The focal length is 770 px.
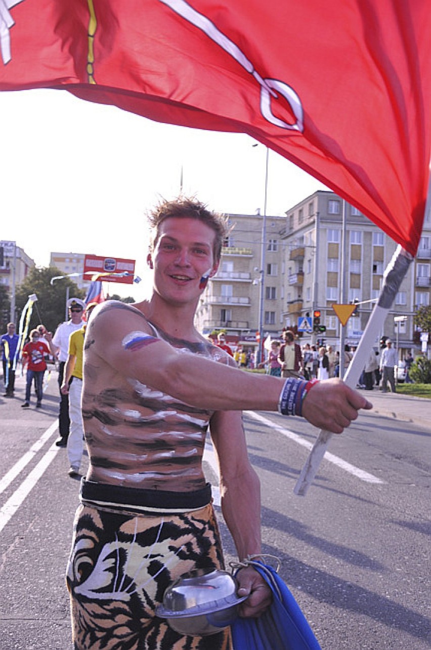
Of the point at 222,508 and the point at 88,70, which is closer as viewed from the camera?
the point at 222,508

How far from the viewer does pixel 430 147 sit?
2.42m

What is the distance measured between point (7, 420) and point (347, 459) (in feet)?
24.1

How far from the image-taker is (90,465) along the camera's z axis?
2.30 m

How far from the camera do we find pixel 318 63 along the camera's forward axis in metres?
2.83

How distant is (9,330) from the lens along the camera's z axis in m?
21.8

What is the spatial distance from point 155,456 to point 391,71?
4.99ft

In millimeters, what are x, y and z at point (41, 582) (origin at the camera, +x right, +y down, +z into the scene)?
(-1111, 1639, 4898)

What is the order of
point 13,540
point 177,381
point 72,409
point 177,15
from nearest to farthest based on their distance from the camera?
1. point 177,381
2. point 177,15
3. point 13,540
4. point 72,409

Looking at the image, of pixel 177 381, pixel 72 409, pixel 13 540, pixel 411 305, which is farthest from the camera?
pixel 411 305

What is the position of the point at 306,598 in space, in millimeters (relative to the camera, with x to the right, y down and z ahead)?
(558, 1667, 4695)

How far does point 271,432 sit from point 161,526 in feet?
39.3

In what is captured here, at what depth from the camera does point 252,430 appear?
1423 cm

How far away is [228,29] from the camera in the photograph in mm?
3035

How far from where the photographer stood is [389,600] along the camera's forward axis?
473 centimetres

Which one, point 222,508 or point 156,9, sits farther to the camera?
point 156,9

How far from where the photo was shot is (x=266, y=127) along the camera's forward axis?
3.03m

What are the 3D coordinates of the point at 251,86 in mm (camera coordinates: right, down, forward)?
(147, -964, 3113)

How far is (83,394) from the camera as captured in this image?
91.1 inches

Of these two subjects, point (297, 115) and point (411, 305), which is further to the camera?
point (411, 305)

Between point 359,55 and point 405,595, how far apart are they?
11.4ft

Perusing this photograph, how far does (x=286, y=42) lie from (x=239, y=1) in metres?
0.26

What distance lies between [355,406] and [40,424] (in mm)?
13296
